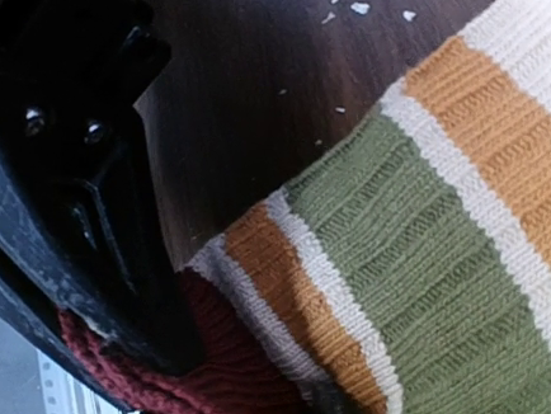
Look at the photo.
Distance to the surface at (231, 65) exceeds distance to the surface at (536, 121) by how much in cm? 7.3 centimeters
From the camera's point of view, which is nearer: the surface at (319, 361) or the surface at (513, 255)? the surface at (513, 255)
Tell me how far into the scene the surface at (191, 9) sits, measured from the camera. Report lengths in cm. 15.9 centimeters
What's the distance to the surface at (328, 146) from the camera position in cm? 10.8 centimeters
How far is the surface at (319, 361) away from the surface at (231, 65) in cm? 9.7 centimeters
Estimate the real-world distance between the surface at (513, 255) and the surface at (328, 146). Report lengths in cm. 5.6 centimeters
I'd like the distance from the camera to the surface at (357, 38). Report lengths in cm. 10.4 centimeters
